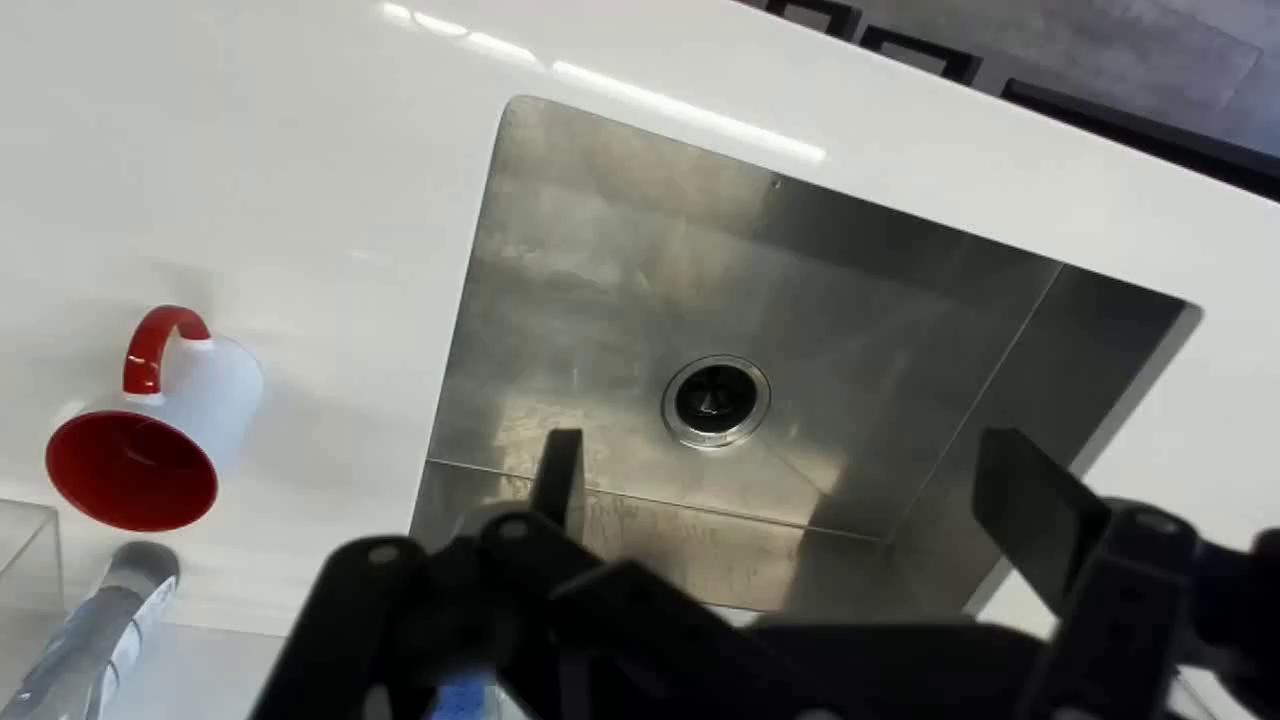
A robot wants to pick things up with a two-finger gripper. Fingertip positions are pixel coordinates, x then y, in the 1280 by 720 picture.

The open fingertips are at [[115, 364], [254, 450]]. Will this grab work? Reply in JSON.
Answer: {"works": true}

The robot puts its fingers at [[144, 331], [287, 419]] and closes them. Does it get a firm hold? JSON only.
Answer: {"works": false, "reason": "slips"}

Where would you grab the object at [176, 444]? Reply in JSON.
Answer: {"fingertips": [[86, 377], [250, 440]]}

